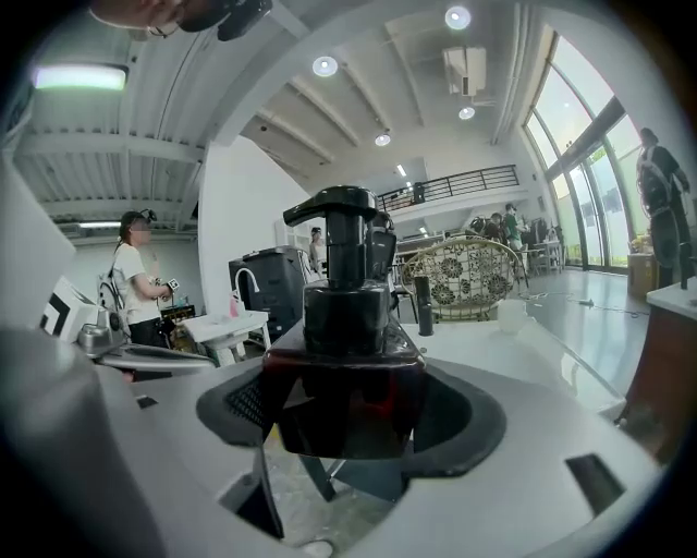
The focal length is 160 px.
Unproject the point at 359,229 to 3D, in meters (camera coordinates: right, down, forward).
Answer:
(0.008, -0.026, 0.090)

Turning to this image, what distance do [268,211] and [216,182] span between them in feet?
4.894

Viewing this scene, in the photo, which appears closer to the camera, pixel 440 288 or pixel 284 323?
pixel 440 288

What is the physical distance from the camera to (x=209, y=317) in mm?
1180

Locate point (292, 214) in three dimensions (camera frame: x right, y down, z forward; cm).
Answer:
(-3.3, -3.8, 9.5)

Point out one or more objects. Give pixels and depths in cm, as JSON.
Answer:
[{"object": "bottle", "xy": [346, 372], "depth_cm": 6.9}]

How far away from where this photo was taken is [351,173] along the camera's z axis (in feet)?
19.069

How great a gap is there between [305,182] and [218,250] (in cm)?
662.0

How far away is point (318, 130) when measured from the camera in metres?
4.615

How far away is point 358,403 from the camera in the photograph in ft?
0.222

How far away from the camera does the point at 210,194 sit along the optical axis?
1.310m

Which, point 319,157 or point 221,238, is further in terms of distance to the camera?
point 319,157

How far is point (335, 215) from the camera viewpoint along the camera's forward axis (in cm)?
8.8

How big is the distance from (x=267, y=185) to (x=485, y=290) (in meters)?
3.620

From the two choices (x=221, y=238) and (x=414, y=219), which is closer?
(x=221, y=238)

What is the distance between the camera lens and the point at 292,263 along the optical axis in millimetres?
1612

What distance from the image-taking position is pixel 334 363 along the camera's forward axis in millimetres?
70

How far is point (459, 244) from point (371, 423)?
57.7 centimetres
